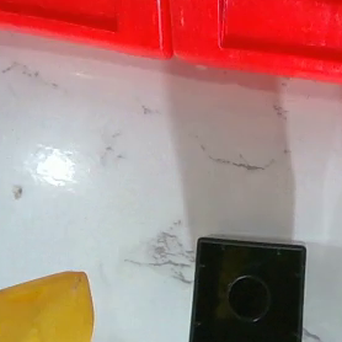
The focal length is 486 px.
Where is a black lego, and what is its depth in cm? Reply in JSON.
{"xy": [249, 298], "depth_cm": 13.9}
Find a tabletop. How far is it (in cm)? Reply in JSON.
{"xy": [30, 171], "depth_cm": 17.8}
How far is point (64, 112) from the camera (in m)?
0.18
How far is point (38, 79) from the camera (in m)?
0.18
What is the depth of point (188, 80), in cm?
17.7
